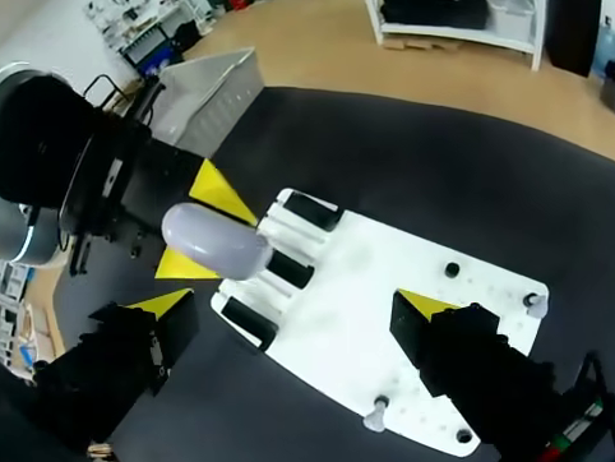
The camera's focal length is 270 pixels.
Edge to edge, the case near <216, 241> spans 2.4 cm.
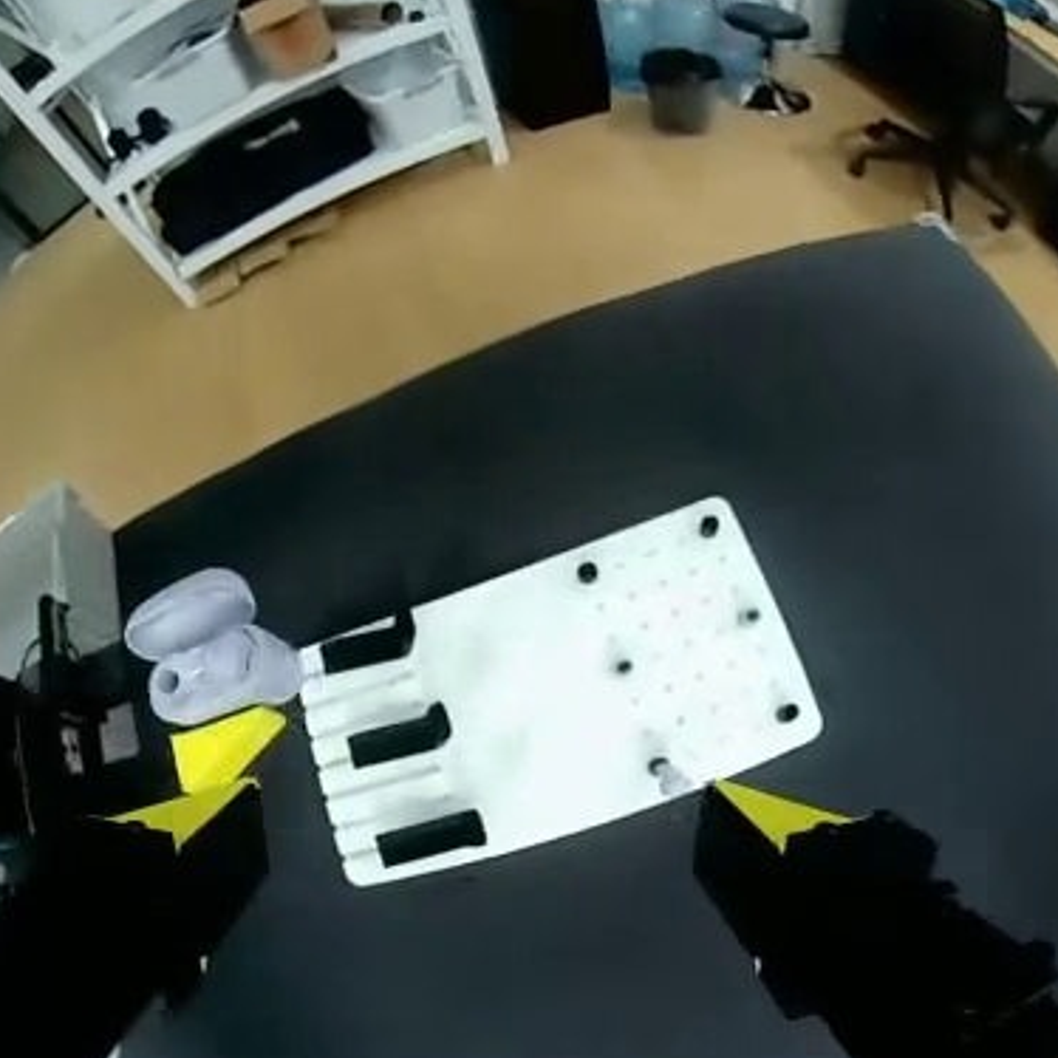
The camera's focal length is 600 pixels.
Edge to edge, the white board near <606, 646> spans 16.0 cm.
